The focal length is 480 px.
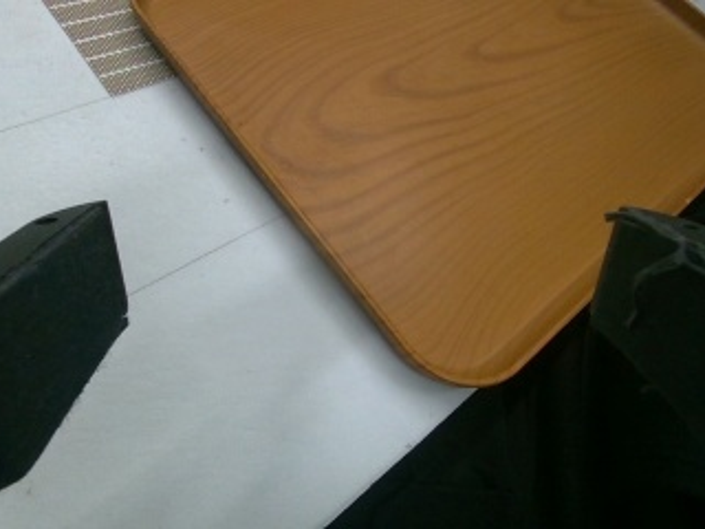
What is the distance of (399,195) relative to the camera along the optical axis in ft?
0.748

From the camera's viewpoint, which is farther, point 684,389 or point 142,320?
point 142,320

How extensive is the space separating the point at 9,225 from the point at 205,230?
0.235 feet

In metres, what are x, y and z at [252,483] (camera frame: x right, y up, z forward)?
(-0.033, -0.072, 0.156)

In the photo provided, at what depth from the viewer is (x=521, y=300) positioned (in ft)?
0.719

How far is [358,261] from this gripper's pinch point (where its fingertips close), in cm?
9.8

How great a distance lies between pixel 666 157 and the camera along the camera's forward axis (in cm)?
29.7

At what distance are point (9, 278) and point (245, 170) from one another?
161 millimetres

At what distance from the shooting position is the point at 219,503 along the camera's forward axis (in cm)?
15.0

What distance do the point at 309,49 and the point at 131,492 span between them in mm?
222

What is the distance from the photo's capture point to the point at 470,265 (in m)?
0.220

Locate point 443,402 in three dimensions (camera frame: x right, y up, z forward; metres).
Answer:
(0.036, -0.054, 0.191)

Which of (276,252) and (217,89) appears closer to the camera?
(276,252)

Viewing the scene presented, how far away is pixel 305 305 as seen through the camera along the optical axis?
192mm

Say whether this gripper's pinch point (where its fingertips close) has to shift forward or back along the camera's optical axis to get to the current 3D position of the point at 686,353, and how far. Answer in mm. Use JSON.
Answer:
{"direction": "back", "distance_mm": 35}

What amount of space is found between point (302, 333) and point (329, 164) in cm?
8.4

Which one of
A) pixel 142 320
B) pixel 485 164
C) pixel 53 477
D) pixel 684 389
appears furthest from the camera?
pixel 485 164

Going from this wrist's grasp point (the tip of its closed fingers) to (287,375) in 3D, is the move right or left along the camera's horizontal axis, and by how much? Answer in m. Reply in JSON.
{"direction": "left", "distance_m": 0.023}

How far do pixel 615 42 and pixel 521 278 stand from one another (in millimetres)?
226

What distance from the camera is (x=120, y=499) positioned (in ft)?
0.469

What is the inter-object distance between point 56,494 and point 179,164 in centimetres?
13.3

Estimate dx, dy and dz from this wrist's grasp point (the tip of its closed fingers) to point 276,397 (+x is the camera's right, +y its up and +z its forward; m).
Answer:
(-0.026, -0.053, 0.064)

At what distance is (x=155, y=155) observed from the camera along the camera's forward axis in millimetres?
204

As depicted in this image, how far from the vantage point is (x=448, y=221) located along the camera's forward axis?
229 mm

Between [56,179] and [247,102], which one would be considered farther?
[247,102]

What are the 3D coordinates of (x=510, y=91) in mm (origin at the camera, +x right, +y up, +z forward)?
(92, 102, 285)

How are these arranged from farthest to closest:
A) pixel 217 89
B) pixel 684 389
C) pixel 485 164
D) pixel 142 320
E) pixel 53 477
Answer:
1. pixel 485 164
2. pixel 217 89
3. pixel 142 320
4. pixel 53 477
5. pixel 684 389
